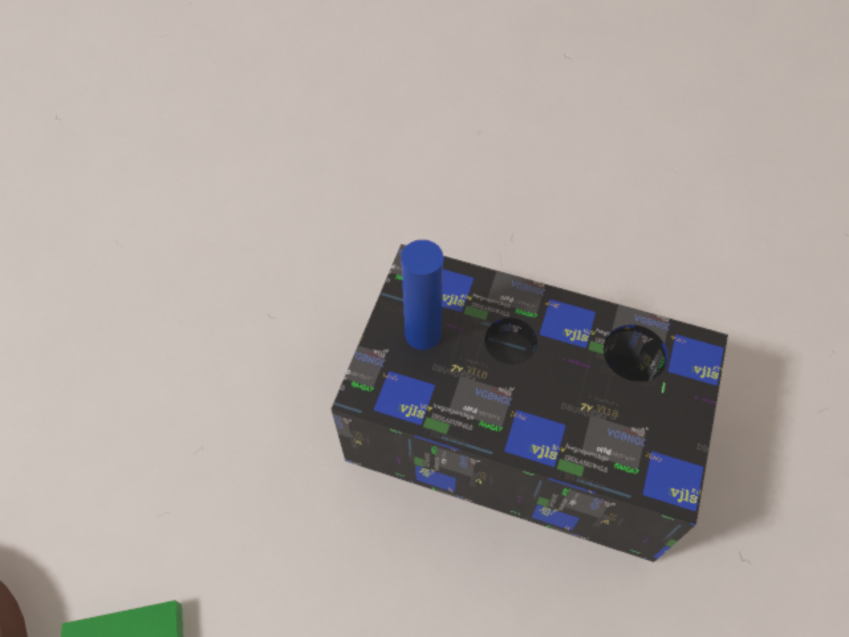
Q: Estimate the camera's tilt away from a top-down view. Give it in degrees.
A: 29 deg.
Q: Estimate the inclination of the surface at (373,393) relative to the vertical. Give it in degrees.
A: 90 deg.
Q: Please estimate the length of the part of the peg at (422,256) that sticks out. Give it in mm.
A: 56 mm.
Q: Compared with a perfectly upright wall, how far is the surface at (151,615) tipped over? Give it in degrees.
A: 90 deg.
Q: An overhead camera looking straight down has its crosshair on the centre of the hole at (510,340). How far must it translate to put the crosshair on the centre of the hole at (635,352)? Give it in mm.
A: 50 mm.
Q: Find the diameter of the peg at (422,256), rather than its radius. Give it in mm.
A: 15 mm.
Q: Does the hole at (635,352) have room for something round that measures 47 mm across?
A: Nope.
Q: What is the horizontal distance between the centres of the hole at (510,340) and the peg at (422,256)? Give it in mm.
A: 36 mm.
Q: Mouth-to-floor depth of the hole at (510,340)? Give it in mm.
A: 12 mm.
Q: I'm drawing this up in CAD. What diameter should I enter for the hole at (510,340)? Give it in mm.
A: 21 mm.
